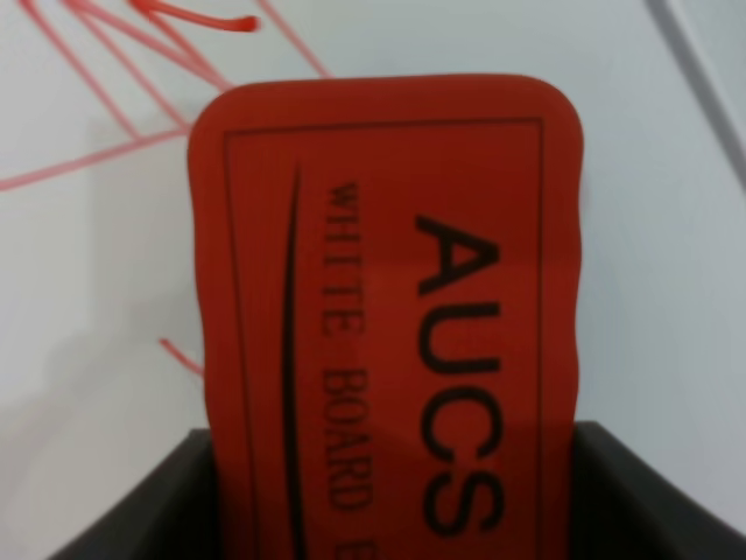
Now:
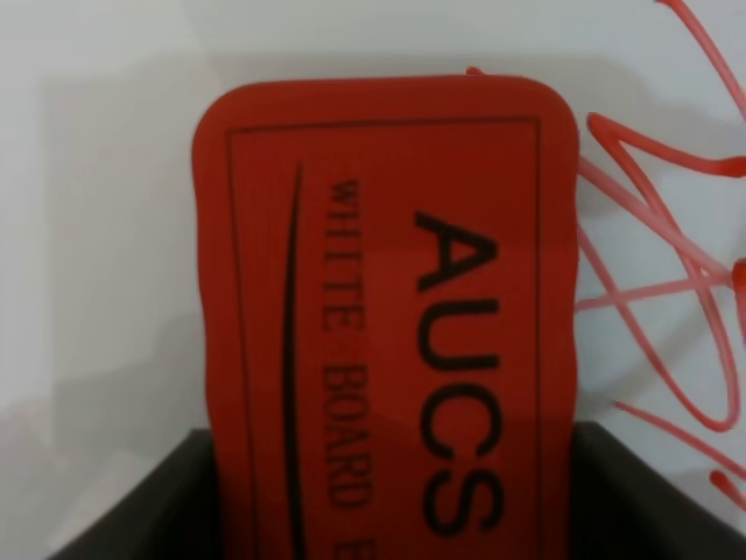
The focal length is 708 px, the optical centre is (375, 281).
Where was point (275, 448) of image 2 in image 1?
moved
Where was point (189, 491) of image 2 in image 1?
on the gripper
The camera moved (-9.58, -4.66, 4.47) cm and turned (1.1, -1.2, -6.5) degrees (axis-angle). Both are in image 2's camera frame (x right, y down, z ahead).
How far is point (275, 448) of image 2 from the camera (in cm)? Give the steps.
Same point in image 1: it moved, so can't triangulate
Depth by eye ≈ 9.6 cm
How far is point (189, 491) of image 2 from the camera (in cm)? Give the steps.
Same point in image 1: it moves with the camera, so can't triangulate
Depth by eye ≈ 9.1 cm
